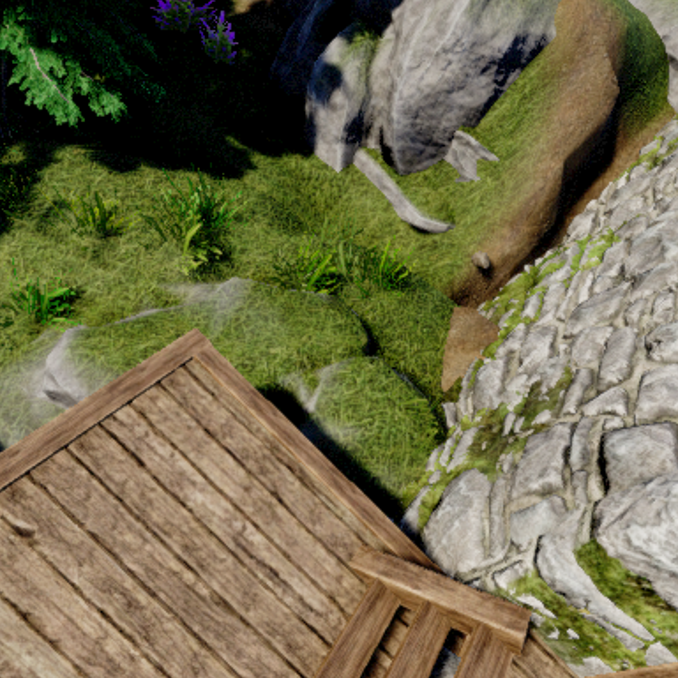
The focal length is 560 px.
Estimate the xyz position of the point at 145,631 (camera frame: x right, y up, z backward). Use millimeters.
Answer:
(-978, -1497, -2864)

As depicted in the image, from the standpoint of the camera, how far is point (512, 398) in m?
4.98

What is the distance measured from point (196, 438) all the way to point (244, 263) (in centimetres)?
303

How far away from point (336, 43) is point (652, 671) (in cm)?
707

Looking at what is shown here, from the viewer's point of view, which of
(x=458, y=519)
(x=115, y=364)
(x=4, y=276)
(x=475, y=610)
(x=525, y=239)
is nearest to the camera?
(x=475, y=610)

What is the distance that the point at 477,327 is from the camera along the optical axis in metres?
6.29

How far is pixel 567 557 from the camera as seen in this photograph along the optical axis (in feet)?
9.83

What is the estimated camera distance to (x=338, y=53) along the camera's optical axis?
23.2 feet

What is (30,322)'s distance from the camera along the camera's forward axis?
5.88 meters

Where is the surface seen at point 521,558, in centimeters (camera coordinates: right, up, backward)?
(112, -134, -331)

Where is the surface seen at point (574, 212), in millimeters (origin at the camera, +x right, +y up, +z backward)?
(3242, 1708, -7654)

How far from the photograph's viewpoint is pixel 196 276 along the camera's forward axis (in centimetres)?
613

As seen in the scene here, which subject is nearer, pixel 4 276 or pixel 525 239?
pixel 4 276

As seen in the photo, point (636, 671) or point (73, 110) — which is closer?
point (636, 671)

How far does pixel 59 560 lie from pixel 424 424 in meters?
3.31

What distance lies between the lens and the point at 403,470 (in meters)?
5.13

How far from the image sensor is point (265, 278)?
622cm

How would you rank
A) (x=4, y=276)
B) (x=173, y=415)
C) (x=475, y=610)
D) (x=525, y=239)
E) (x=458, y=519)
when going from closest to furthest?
(x=475, y=610) → (x=173, y=415) → (x=458, y=519) → (x=4, y=276) → (x=525, y=239)

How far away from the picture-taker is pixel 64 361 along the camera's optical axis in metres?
5.23

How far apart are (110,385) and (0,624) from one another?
1355 millimetres

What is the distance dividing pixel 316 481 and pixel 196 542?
36.3 inches

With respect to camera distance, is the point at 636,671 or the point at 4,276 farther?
the point at 4,276

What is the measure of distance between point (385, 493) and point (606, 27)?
5979mm
